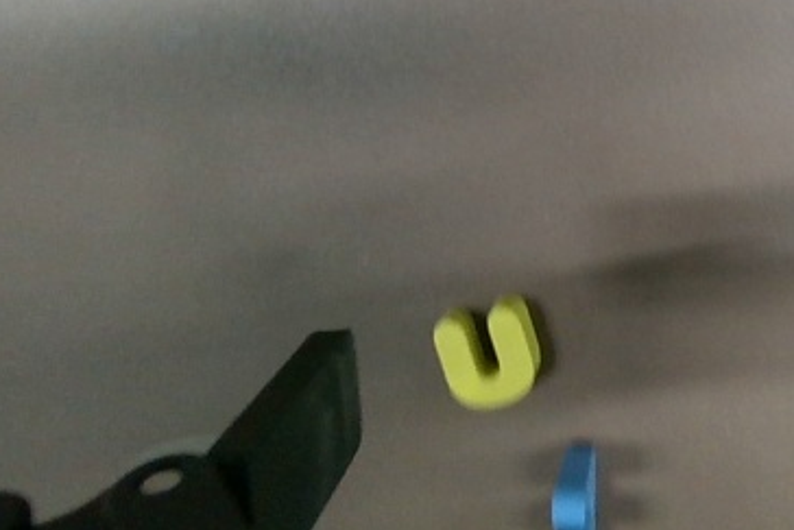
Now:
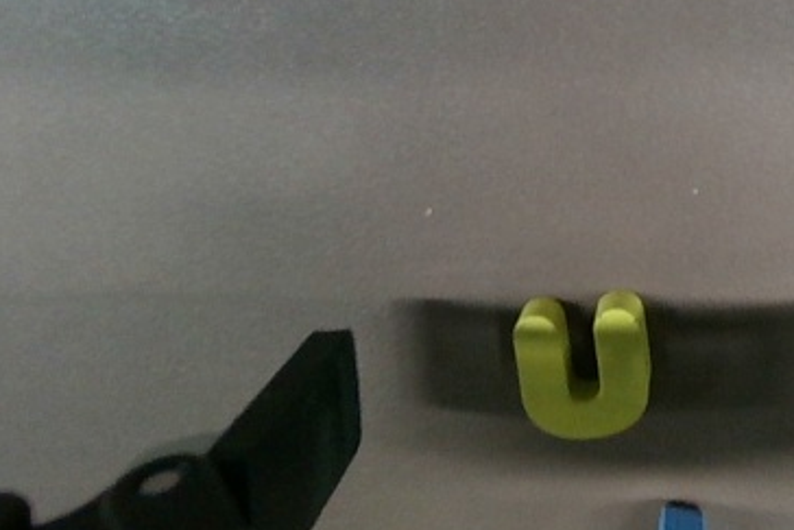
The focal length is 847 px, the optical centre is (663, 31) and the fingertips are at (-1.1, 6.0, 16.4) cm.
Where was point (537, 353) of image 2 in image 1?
[453, 349]
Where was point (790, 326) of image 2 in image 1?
[633, 299]
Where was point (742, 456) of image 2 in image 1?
[616, 402]
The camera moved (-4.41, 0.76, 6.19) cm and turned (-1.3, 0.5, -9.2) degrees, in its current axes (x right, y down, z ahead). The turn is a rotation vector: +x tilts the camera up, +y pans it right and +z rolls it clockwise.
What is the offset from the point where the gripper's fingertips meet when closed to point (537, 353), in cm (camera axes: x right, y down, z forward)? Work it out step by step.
Same point in image 1: (453, 349)
Lens distortion: small
Corrected for the turn = (453, 349) rotated by (1.3, -0.5, 9.2) degrees = (400, 290)
Shift in x = 400 - 537 = -137 px
Pixels from centre = 400 - 663 = -263 px
Depth = (focal length × move right - pixels from centre × move ahead) / shift = (847 × (-4.41) - (-263) × 6.19) / (-137) = (-3735.27 - (-1627.97)) / (-137) = -2107.3 / (-137) = 15.4 cm
Right of the camera = (x - centre x) × depth / focal length = (537 - 663) × 15.4 / 847 = -2.3 cm
Down from the camera = (y - centre y) × depth / focal length = (353 - 31) × 15.4 / 847 = 5.9 cm
From the fingertips = (right, down, depth) - fingertips = (-2.3, 5.9, 15.4) - (-1.1, 6.0, 16.4) = (-1.2, -0.1, -1.0) cm
Is that point where the fingertips would close? yes
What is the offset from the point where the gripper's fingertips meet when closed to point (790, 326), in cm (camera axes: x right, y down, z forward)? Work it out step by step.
Same point in image 1: (633, 299)
Lens distortion: small
Corrected for the turn = (633, 299) rotated by (1.3, -0.5, 9.2) degrees = (585, 269)
Shift in x = 585 - 790 = -205 px
Pixels from centre = 585 - 663 = -78 px
Depth = (focal length × move right - pixels from centre × move ahead) / shift = (847 × (-4.41) - (-78) × 6.19) / (-205) = (-3735.27 - (-482.82)) / (-205) = -3252.45 / (-205) = 15.9 cm
Right of the camera = (x - centre x) × depth / focal length = (790 - 663) × 15.9 / 847 = 2.4 cm
Down from the camera = (y - centre y) × depth / focal length = (326 - 31) × 15.9 / 847 = 5.5 cm
From the fingertips = (right, down, depth) - fingertips = (2.4, 5.5, 15.9) - (-1.1, 6.0, 16.4) = (3.5, -0.5, -0.5) cm
Is that point where the fingertips would close? maybe
